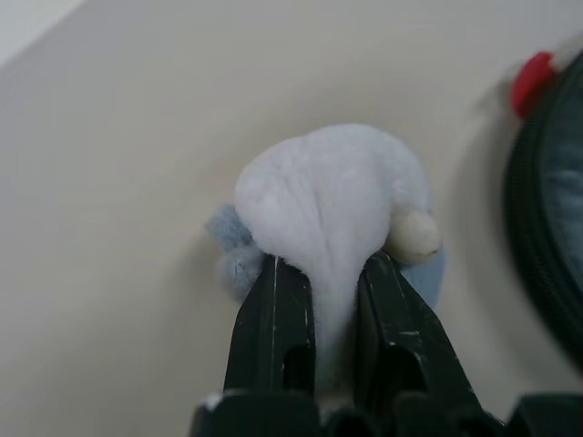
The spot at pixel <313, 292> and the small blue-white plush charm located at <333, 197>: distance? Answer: 2.2 cm
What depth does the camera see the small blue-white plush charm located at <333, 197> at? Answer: 8.1 cm
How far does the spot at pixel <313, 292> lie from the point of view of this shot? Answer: 7.3 cm
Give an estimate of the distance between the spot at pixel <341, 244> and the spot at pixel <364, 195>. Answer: 1.4 cm
